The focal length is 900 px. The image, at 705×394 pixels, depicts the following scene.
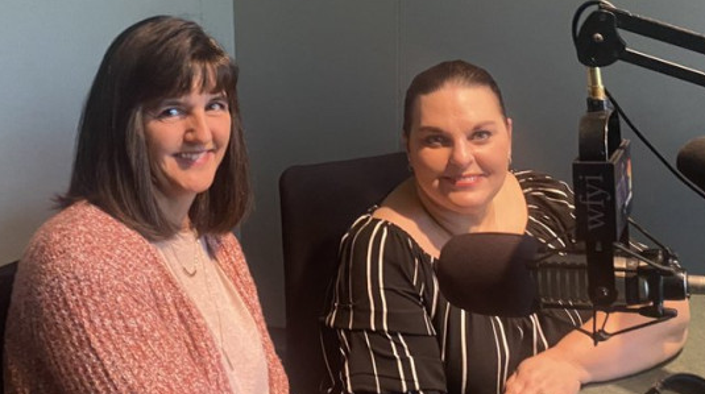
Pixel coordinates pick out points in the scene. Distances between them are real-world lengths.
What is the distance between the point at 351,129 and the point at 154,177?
133 centimetres

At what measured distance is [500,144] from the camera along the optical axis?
1.65 m

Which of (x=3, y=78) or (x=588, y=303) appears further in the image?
(x=3, y=78)

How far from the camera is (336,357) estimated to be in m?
1.60

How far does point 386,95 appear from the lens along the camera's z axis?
8.26ft

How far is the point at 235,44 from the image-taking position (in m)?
2.71

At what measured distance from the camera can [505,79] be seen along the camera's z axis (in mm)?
2322

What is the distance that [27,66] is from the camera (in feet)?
5.94

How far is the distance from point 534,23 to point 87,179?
137cm

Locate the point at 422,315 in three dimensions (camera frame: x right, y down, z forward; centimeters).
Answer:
(12, 20, 150)

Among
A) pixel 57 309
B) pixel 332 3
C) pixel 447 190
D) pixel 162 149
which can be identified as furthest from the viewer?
pixel 332 3

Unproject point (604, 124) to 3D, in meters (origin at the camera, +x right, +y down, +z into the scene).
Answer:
(0.22, -0.06, 0.77)

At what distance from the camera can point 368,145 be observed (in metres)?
2.57

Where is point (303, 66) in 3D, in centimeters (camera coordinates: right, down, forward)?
(-14, -38, 261)

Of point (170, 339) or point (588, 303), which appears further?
point (170, 339)

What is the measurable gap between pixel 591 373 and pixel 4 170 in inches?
46.1

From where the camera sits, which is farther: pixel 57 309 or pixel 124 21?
pixel 124 21

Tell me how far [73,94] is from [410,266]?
2.85ft

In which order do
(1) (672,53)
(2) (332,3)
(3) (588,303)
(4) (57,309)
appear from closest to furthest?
1. (3) (588,303)
2. (4) (57,309)
3. (1) (672,53)
4. (2) (332,3)

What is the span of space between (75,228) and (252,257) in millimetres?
1716

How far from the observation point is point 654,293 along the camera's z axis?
83cm

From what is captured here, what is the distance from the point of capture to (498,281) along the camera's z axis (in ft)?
2.84

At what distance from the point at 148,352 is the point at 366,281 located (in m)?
0.50
